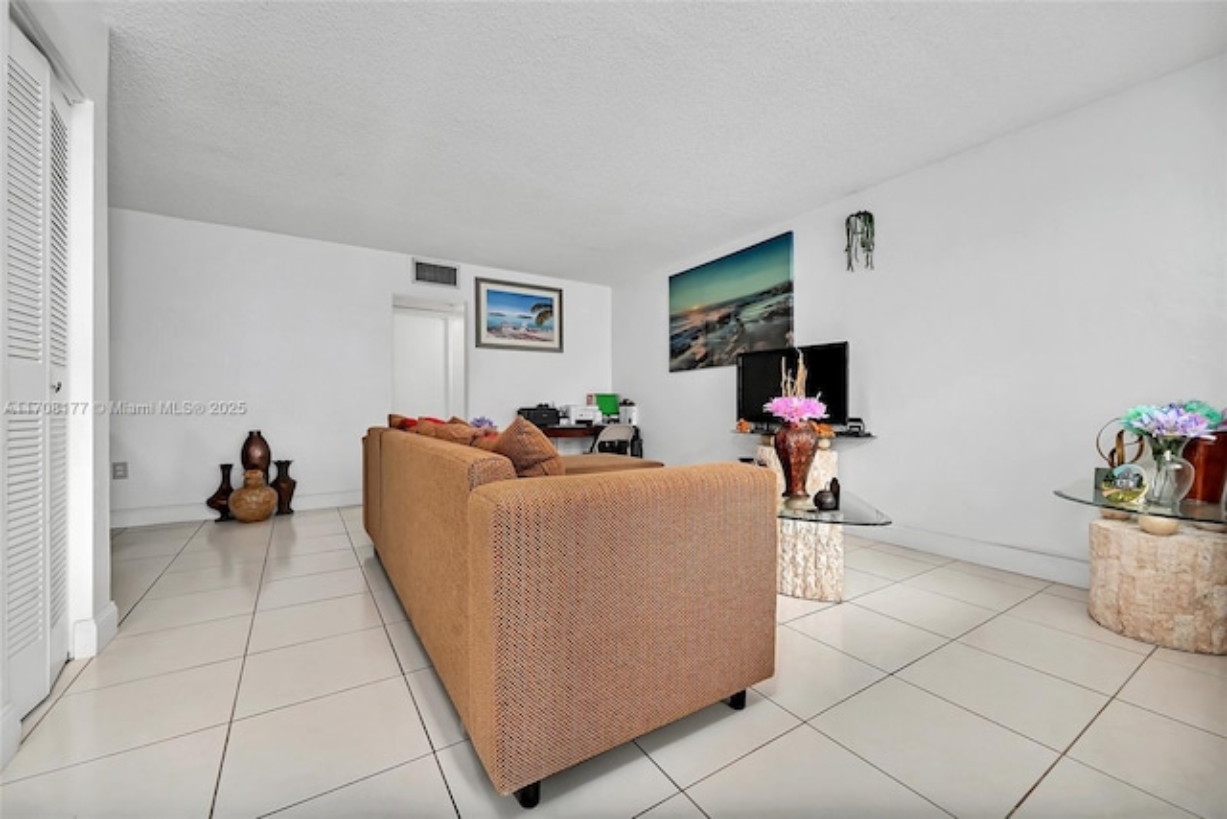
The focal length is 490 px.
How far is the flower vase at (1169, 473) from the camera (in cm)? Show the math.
Edge pixels: (1176, 438), (1171, 509)
Real size ≈ 25.1 cm
Apparent size = sqrt((1176 - 1171)^2 + (509 - 438)^2) = 71 px
Distance from the camera = focal length * real size / apparent size = 490 * 25.1 / 71 = 173.2 cm
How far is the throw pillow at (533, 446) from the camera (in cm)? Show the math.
Edge pixels: (510, 423), (560, 475)
Real size ≈ 20.2 cm
Apparent size = sqrt((560 - 510)^2 + (475 - 423)^2) = 72 px
Distance from the camera = focal length * real size / apparent size = 490 * 20.2 / 72 = 137.5 cm
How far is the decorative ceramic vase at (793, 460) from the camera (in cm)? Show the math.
Edge pixels: (796, 422), (796, 507)
Real size ≈ 37.8 cm
Apparent size = 507 - 422 = 85 px
Distance from the camera = focal length * real size / apparent size = 490 * 37.8 / 85 = 217.9 cm
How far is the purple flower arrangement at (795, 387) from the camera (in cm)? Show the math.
Edge pixels: (797, 350), (797, 425)
Real size ≈ 33.7 cm
Apparent size = 425 - 350 = 75 px
Distance from the camera = focal length * real size / apparent size = 490 * 33.7 / 75 = 220.2 cm
